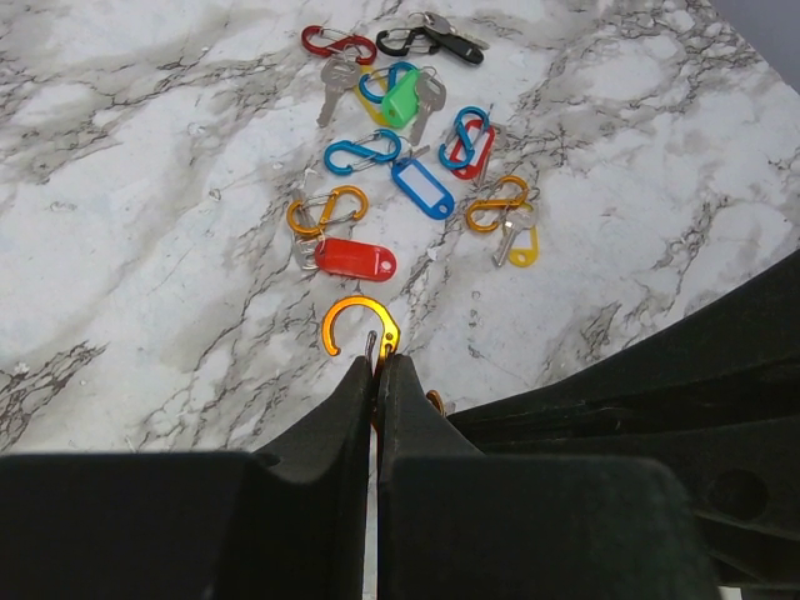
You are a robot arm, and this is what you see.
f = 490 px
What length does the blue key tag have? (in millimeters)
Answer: approx. 48 millimetres
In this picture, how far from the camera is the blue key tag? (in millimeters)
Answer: approx. 313 millimetres
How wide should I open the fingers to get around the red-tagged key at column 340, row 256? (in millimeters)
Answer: approx. 21 millimetres
